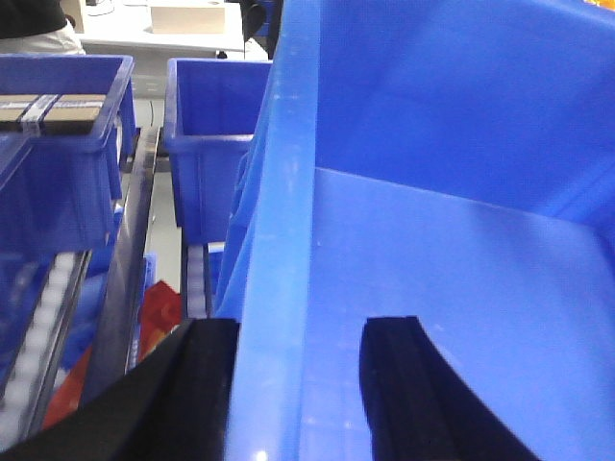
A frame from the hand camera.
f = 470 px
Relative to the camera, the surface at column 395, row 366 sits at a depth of 9.1 centimeters.
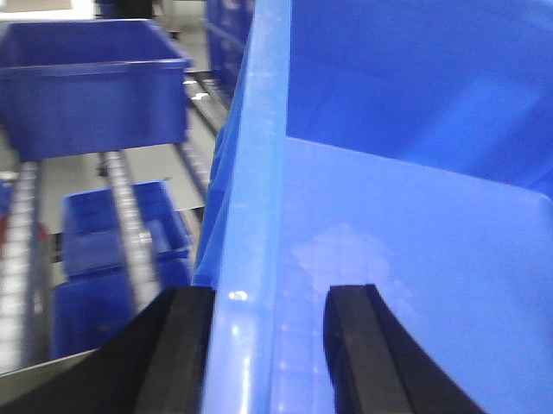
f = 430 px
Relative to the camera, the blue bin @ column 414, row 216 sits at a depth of 34.0 centimeters.
